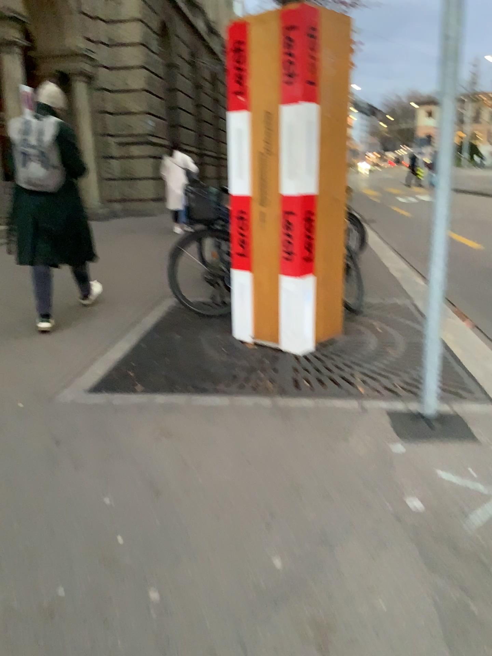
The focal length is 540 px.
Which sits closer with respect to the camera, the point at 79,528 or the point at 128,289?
the point at 79,528

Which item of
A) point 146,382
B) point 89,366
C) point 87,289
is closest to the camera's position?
point 146,382

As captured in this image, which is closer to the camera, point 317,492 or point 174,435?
point 317,492

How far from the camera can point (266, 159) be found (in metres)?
3.36

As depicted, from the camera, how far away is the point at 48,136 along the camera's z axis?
12.5 ft

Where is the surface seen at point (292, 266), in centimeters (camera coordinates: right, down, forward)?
(30, -34, 341)

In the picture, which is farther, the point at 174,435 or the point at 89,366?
the point at 89,366

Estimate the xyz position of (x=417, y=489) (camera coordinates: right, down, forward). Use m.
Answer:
(0.64, 0.62, 2.00)

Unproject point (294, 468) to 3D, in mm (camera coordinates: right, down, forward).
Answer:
(196, 585, 2146)

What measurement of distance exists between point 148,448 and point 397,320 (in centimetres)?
250

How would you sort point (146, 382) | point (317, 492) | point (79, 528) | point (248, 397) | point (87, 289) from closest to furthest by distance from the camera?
point (79, 528) → point (317, 492) → point (248, 397) → point (146, 382) → point (87, 289)

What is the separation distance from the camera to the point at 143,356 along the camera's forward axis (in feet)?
11.5

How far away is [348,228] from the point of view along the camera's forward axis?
472 cm

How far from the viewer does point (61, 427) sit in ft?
8.32

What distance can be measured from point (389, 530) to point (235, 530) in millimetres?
500

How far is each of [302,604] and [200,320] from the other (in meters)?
2.98

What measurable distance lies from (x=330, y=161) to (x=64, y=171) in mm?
1966

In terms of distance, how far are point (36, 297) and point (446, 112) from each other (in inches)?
119

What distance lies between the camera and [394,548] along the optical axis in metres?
1.68

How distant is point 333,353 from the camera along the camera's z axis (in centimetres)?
351

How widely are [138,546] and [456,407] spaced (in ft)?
5.62

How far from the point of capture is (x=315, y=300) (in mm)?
3410

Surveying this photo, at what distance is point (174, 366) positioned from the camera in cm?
333
